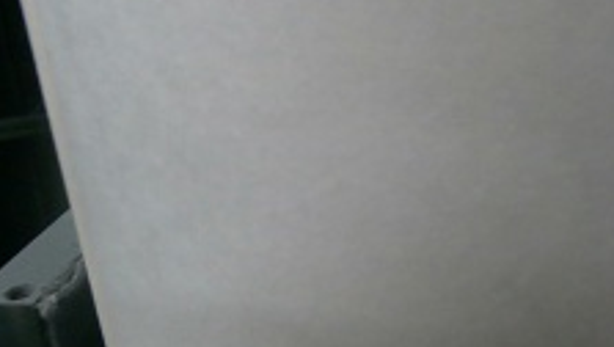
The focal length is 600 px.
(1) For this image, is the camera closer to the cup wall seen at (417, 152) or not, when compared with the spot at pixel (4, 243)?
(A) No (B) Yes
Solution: B
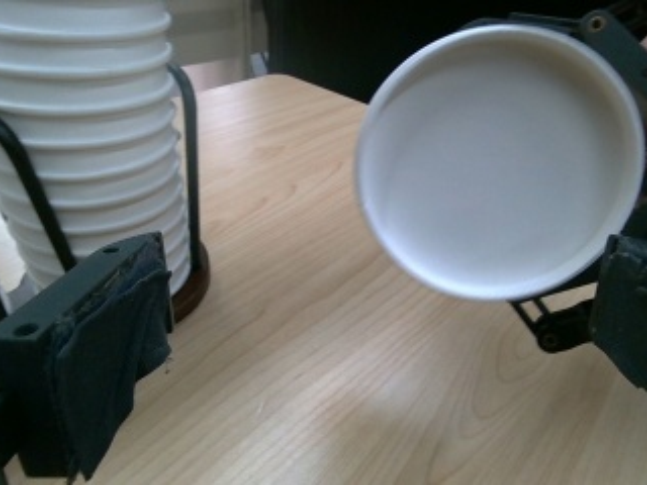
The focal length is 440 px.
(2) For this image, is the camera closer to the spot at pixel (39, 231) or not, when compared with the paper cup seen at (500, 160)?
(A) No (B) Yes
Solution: A
